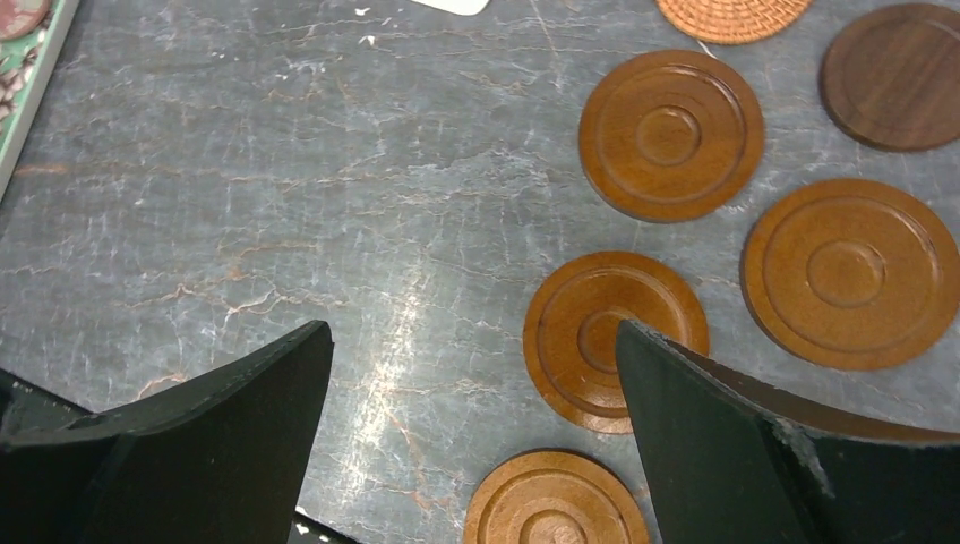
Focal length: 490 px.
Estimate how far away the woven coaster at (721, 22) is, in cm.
29.1
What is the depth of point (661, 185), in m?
0.300
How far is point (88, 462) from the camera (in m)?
0.057
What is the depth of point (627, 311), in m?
0.296
